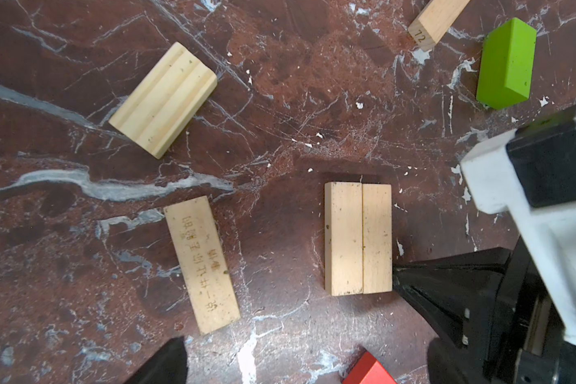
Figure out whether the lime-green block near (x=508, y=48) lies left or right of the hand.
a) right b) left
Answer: a
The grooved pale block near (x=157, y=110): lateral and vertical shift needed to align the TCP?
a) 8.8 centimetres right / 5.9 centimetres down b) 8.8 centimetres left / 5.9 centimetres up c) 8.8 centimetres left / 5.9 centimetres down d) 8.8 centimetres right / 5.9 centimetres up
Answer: b
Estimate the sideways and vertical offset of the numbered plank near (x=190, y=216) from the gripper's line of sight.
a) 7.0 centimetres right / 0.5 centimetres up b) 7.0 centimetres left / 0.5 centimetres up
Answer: b
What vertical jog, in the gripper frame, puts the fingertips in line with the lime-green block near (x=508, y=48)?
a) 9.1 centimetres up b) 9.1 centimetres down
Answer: a
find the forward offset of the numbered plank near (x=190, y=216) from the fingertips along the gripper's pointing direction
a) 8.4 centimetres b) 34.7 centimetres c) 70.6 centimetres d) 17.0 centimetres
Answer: a
